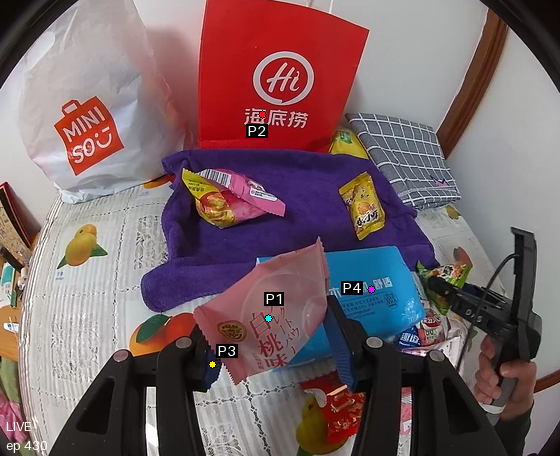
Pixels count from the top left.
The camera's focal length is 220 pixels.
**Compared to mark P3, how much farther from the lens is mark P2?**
~22.2 cm

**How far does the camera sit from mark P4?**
~17.2 cm

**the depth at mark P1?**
~8.1 cm

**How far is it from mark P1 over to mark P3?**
~2.9 cm

